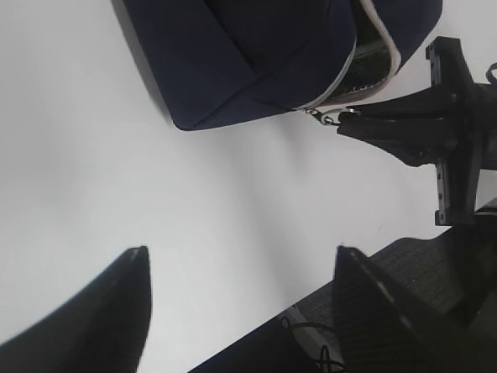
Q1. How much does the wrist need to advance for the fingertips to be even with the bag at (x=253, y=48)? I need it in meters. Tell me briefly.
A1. Estimated 0.196 meters.

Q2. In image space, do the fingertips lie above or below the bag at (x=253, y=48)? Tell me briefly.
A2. In the 2D image, the fingertips are below the bag at (x=253, y=48).

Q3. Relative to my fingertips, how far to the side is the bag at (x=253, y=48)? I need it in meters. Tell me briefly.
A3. 0.013 meters to the right.

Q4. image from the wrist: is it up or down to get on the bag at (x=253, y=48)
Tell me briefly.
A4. Go up.

